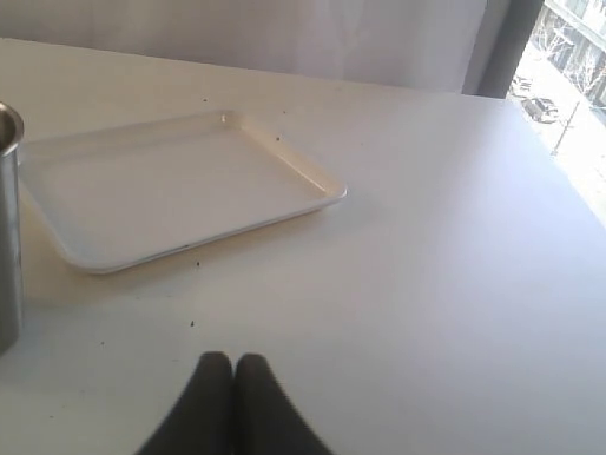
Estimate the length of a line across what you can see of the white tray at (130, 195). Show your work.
Actual size: about 23.5 cm
Edges: (39, 212), (314, 164)
Apparent size = sqrt((314 - 39)^2 + (212 - 164)^2) = 279 px
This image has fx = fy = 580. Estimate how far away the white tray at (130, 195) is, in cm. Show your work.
Distance = focal length * actual size / apparent size = 580 * 23.5 / 279 = 48.9 cm
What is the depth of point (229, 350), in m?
0.335
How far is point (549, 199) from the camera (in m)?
0.518
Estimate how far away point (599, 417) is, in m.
0.320
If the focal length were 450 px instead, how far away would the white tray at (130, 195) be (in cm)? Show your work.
Distance = focal length * actual size / apparent size = 450 * 23.5 / 279 = 37.9 cm
